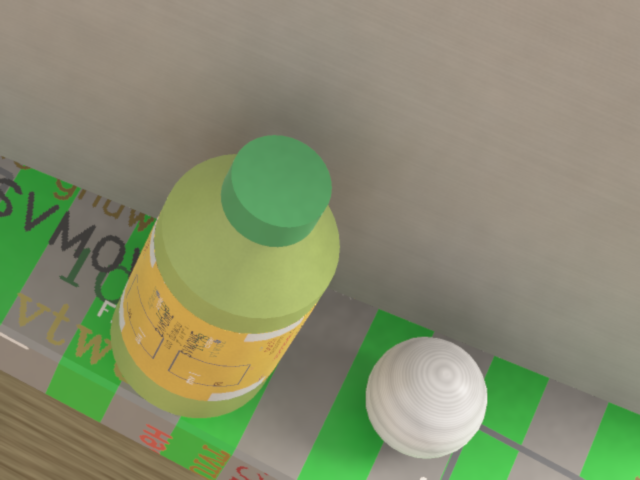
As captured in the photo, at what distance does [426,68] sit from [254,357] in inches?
4.33

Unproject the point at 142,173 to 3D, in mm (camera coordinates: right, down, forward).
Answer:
(-59, -22, 733)

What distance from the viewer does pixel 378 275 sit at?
0.745 m

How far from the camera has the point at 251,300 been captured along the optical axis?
25.76 inches

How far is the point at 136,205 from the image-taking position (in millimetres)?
751

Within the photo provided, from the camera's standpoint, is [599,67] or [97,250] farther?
[97,250]

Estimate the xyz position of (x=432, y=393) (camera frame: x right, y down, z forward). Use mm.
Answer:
(36, 49, 710)

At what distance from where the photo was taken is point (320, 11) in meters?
0.632

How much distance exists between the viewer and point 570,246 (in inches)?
27.43

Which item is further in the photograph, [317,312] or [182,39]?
[317,312]

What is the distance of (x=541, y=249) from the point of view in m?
0.703

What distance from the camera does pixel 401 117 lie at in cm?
66.4

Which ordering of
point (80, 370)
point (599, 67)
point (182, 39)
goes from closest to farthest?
point (599, 67) → point (182, 39) → point (80, 370)

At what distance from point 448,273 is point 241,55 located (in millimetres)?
117

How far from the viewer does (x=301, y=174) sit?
2.108 feet

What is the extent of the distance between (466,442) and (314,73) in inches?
5.63

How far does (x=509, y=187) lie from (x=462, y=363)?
0.070 meters
